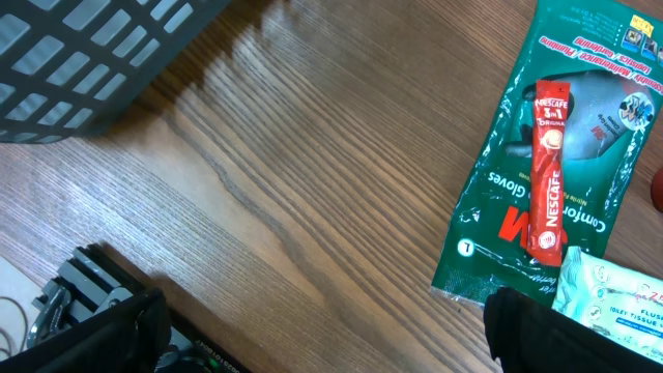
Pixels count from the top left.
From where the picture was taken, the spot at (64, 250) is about 29.5 cm away.
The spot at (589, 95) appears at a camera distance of 28.4 cm.
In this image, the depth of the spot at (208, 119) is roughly 30.1 cm.
